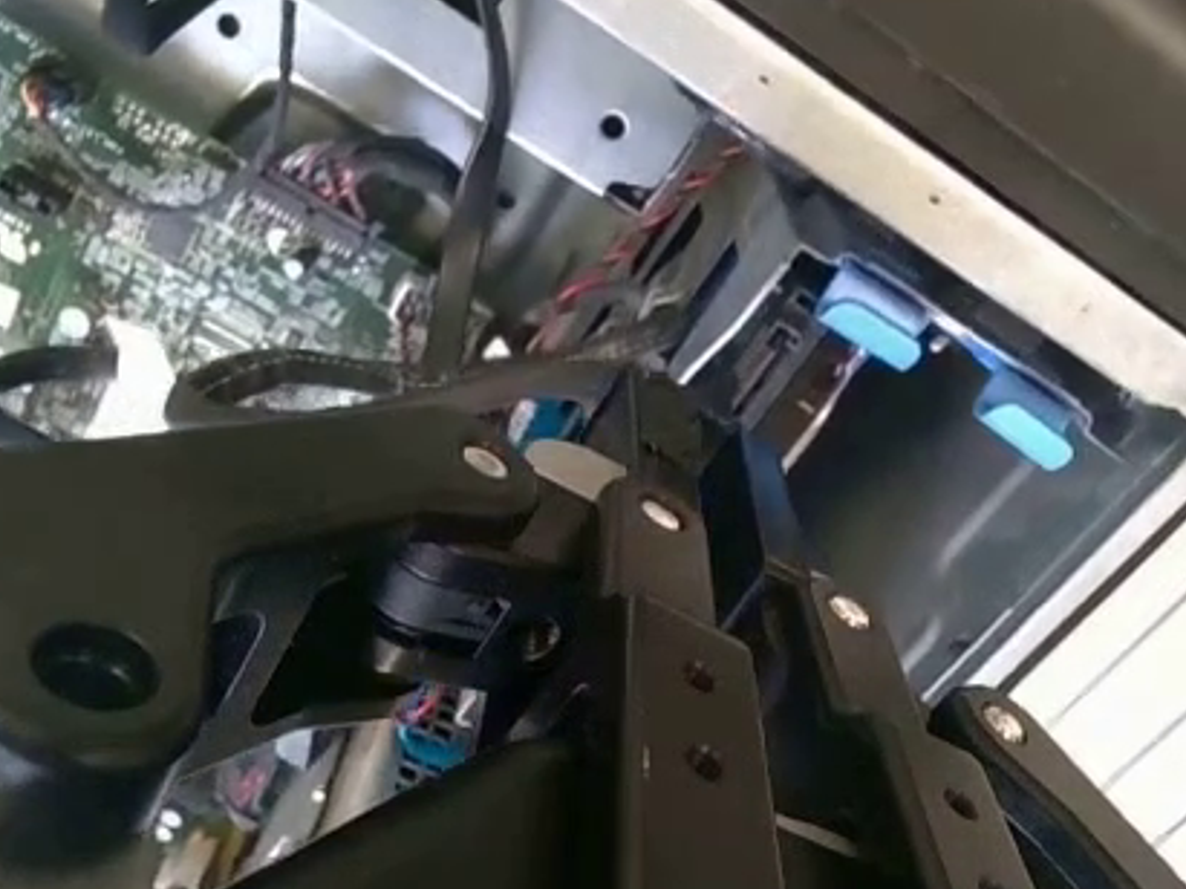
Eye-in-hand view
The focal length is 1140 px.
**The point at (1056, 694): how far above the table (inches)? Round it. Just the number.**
0

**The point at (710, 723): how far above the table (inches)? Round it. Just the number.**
10

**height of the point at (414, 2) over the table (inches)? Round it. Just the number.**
4

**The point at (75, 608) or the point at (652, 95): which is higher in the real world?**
point at (75, 608)

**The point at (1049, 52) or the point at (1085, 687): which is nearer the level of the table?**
point at (1085, 687)

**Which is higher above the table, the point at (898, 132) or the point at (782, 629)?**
point at (782, 629)

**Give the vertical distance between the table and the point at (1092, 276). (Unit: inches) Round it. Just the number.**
6

